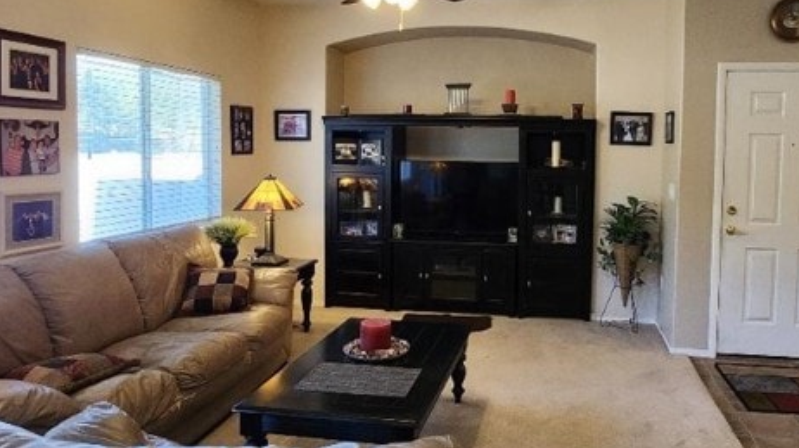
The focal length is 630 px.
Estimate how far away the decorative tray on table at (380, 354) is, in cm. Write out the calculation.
Endpoints: (343, 350), (409, 349)
True size: about 32.0 cm
Apparent size = sqrt((409 - 343)^2 + (350 - 349)^2) = 66 px
Depth = focal length * true size / apparent size = 630 * 32.0 / 66 = 305.5 cm
